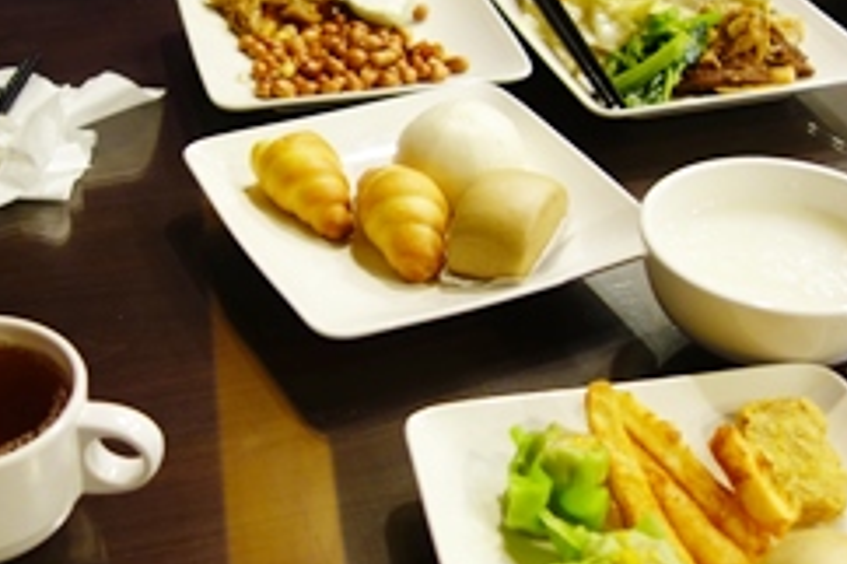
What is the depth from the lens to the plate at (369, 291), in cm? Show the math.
Opposite edges: (244, 254), (611, 176)
Real size parallel to the image plane ≈ 16.8 cm
Apparent size = √((611 - 244)² + (254 - 176)²) = 375 px
Focal length ≈ 1500 px
Distance = focal length × real size / apparent size = 1500 × 16.8 / 375 = 67.2 cm
